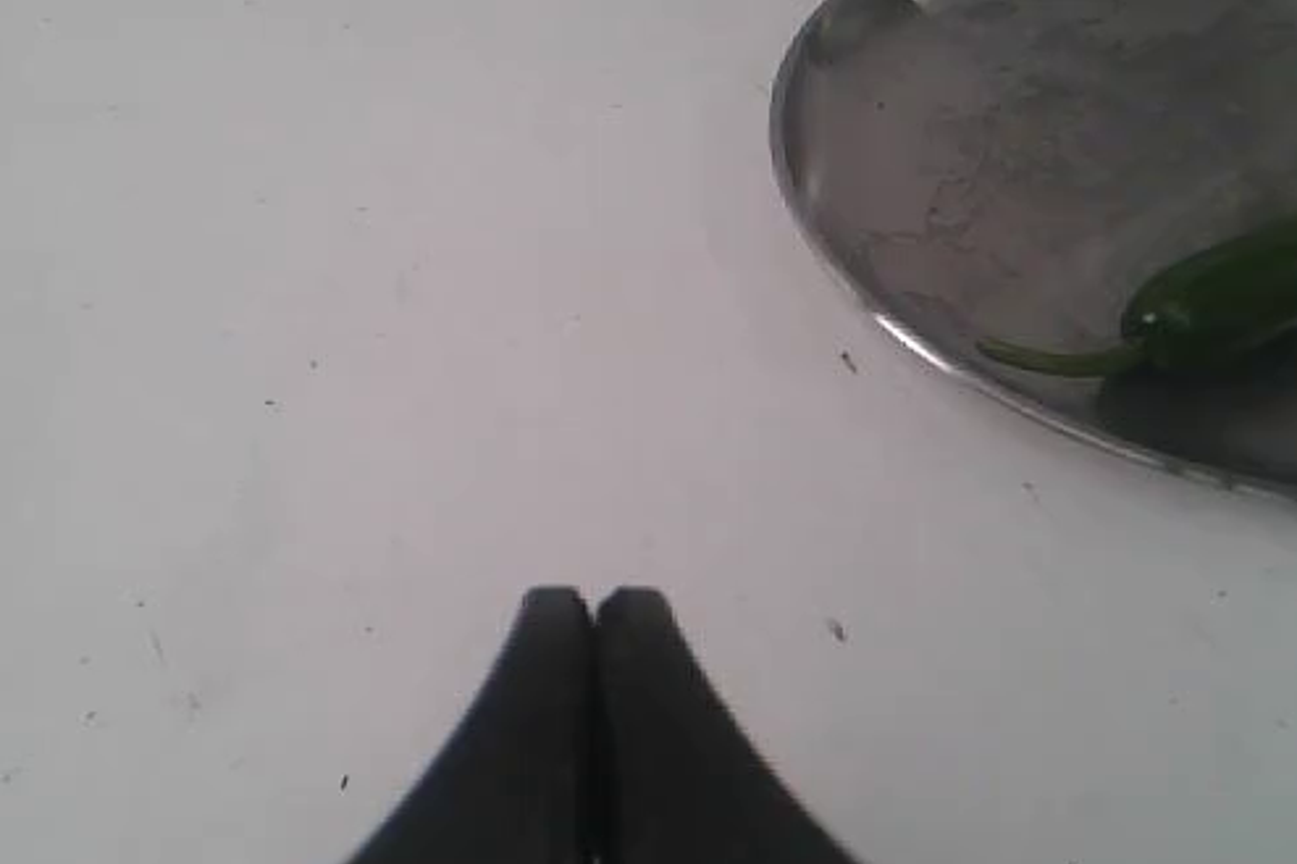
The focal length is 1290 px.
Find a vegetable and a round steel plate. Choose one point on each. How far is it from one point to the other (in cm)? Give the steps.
Vegetable: pixel (1274, 279), depth: about 28.8 cm
Round steel plate: pixel (975, 82), depth: about 38.0 cm
Offset in the image plane: about 7.2 cm
Depth offset = 38.0 - 28.8 = 9.2 cm
Straight-line distance = sqrt(offset in the image plane^2 + depth offset^2) = sqrt(7.2^2 + 9.2^2) = 11.7 cm
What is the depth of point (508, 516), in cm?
27.8
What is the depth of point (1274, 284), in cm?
28.8
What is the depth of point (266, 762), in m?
0.24
